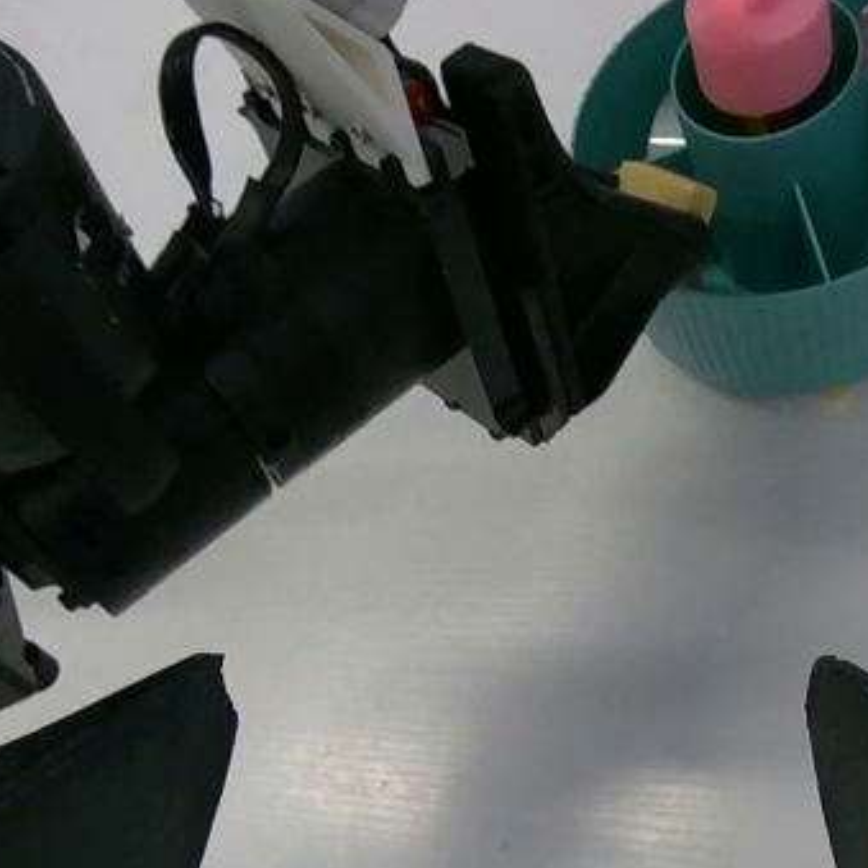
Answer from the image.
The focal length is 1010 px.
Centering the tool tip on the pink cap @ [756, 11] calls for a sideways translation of 2.4 inches right.
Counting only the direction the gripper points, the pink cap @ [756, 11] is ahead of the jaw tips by 8.7 inches.
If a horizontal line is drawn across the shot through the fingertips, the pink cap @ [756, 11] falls above it.
